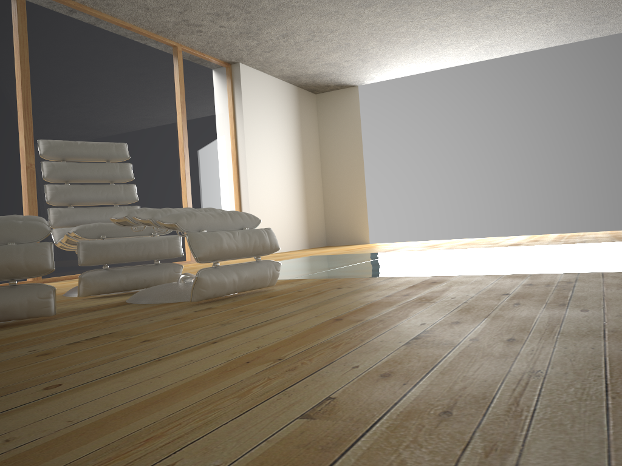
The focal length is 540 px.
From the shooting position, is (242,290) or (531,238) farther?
(531,238)

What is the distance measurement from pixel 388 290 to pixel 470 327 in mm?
883

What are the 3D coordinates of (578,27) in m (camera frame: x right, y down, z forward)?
(3.17, -2.24, 6.38)

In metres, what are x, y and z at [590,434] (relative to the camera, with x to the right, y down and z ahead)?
(0.34, 0.27, 0.66)

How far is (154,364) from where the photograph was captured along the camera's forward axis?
47.2 inches

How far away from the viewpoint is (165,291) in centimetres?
244

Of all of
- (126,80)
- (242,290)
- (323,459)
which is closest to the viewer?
(323,459)

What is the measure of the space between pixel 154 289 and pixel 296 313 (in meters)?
0.97

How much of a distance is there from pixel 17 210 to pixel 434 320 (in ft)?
12.4

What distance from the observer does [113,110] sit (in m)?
5.12

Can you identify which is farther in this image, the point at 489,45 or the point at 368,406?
the point at 489,45

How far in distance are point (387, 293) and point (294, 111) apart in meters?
6.15

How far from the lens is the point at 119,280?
284 cm

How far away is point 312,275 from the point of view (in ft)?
10.8

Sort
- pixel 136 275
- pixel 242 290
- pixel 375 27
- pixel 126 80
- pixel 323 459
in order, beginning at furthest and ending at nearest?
1. pixel 375 27
2. pixel 126 80
3. pixel 136 275
4. pixel 242 290
5. pixel 323 459

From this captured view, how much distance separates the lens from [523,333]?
1257 millimetres

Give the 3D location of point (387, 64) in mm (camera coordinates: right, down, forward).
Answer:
(1045, -2072, 7321)

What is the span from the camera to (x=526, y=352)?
108cm

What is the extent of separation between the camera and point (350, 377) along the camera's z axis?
987 mm

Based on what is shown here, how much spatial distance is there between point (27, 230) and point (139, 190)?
3272mm

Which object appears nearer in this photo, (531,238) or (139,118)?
(139,118)

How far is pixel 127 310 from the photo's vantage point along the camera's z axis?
2.20 m

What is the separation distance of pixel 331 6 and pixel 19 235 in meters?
4.06
